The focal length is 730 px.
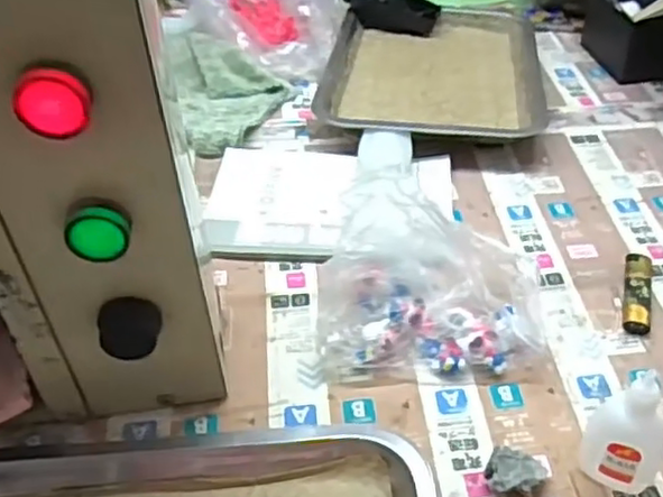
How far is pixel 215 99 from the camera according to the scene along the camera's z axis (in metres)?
0.72

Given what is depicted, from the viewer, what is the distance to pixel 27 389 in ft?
1.45

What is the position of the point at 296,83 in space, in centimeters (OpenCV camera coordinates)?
(-3.2, -16.3, 76.2)

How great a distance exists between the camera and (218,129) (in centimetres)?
66.8

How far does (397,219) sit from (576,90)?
37.2 cm

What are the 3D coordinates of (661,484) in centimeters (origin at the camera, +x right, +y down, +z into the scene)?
(19.2, 13.7, 39.5)

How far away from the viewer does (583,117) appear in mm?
707

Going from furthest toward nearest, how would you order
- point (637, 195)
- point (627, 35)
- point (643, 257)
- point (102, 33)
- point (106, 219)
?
point (627, 35), point (637, 195), point (643, 257), point (106, 219), point (102, 33)

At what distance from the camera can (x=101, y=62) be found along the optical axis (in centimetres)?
32.1

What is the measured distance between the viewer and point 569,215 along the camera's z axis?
1.948 feet

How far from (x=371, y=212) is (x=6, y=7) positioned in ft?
0.79

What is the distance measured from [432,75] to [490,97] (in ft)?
0.23

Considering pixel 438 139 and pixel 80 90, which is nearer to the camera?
pixel 80 90

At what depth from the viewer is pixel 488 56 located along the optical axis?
2.604 feet

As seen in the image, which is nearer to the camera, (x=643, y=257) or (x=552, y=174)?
(x=643, y=257)

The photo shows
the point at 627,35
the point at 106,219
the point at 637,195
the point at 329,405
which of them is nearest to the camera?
the point at 106,219

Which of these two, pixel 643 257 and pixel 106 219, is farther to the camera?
pixel 643 257

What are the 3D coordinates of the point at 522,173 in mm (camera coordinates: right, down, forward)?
(169, -67, 638)

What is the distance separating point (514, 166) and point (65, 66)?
424 mm

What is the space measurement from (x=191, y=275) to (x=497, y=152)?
362 millimetres

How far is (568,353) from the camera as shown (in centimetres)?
47.8

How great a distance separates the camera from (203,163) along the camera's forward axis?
0.66 meters

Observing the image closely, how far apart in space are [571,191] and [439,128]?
130mm
